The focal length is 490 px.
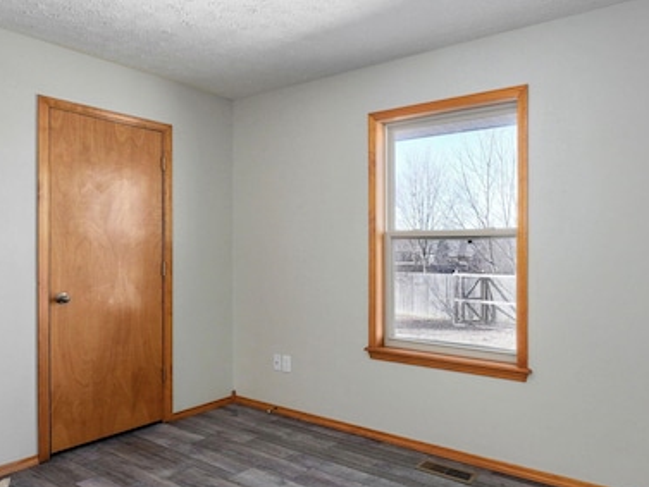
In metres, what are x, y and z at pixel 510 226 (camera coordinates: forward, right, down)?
(2.84, 1.14, -0.10)

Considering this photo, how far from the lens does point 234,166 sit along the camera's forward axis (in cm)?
440

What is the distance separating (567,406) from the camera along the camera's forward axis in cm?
247

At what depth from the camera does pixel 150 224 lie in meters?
3.81

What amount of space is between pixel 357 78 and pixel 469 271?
5.24 ft

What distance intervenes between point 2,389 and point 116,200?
1350 mm

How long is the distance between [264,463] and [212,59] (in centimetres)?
268

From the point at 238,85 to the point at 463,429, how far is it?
306 centimetres

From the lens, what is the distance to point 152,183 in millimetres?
3834

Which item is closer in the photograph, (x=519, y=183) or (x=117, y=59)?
(x=519, y=183)

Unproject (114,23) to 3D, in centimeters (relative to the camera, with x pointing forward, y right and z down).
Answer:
(302, -116, -124)

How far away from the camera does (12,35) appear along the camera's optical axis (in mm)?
3227

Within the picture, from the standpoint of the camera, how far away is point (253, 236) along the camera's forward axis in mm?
4213

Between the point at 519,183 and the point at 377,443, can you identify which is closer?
the point at 519,183

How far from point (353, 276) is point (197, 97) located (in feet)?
6.53

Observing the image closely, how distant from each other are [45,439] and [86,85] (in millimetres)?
2286

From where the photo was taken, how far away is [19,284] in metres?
3.19

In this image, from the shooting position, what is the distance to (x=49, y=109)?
3.34 meters

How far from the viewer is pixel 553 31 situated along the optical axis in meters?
2.62

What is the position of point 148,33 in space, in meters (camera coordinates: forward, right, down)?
(3.14, -1.01, -1.24)

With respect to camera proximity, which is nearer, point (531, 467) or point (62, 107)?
point (531, 467)
